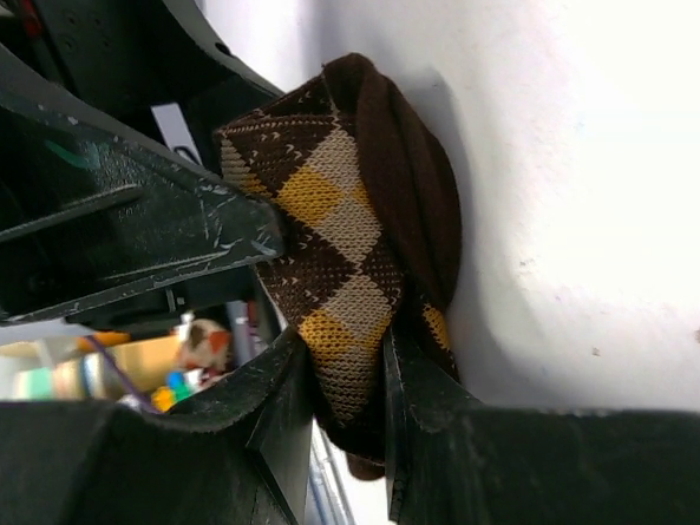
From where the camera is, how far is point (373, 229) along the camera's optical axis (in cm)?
11.2

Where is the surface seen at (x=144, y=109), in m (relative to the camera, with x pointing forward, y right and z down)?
(0.185, -0.081, -0.061)

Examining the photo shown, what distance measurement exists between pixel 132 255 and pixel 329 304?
5.4 cm

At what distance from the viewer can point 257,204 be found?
0.11 metres

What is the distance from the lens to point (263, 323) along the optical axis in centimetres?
41.6

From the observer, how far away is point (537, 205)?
9.4 cm

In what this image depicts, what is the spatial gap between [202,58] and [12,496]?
0.17 meters

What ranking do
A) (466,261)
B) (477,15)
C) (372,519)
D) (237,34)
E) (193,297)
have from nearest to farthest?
1. (477,15)
2. (466,261)
3. (372,519)
4. (237,34)
5. (193,297)

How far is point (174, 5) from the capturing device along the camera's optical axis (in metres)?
0.18

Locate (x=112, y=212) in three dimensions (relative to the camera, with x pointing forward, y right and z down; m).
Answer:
(0.118, -0.059, -0.012)

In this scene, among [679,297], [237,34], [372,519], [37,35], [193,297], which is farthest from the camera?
[193,297]

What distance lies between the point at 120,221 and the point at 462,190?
8.6 centimetres

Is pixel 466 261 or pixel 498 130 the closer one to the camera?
pixel 498 130

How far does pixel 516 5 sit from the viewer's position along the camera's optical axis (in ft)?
0.29

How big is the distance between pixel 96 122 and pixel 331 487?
0.30 metres

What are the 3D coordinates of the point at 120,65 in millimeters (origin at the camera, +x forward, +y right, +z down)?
(175, -85, -73)

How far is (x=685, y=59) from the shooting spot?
0.06 meters

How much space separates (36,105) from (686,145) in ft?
0.42

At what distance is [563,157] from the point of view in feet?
0.28

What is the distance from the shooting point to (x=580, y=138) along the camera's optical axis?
0.266 ft

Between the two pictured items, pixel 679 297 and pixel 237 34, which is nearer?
pixel 679 297

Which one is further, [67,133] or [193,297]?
[193,297]
